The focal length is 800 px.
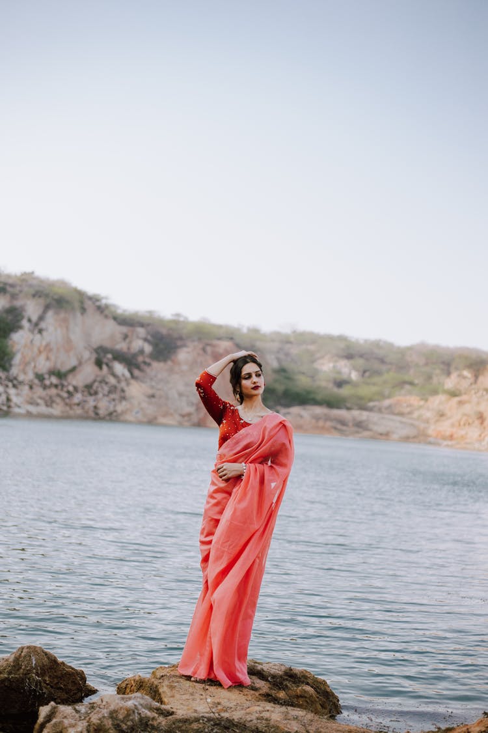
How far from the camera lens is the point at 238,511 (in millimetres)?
4352

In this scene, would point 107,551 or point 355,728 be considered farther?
point 107,551

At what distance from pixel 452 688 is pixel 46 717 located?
359cm

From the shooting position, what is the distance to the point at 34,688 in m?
4.59

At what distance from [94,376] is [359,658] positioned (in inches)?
1996

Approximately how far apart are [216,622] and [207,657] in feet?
0.74

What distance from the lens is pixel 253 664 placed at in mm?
4812

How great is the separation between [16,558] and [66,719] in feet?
20.2

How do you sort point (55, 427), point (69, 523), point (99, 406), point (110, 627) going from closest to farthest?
1. point (110, 627)
2. point (69, 523)
3. point (55, 427)
4. point (99, 406)

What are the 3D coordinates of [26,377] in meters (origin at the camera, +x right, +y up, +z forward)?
(-13.90, -0.71, 51.22)

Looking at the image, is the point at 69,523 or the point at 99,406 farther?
the point at 99,406

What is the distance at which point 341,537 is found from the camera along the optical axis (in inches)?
565

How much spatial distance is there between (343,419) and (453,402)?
9.63 meters

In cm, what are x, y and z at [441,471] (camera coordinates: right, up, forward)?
(912, -484, 3703)

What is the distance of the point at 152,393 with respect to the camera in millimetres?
60812

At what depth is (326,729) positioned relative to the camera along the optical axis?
3930mm

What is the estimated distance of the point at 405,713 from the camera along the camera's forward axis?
5570 mm

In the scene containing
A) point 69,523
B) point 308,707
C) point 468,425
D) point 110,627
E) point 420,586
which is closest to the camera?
point 308,707

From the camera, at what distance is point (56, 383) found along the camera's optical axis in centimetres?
5312

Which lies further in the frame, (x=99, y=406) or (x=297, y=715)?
(x=99, y=406)

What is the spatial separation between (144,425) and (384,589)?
51014mm

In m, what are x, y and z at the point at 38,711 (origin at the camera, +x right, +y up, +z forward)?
(-1.17, -1.96, 4.57)

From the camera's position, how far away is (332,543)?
44.1 ft
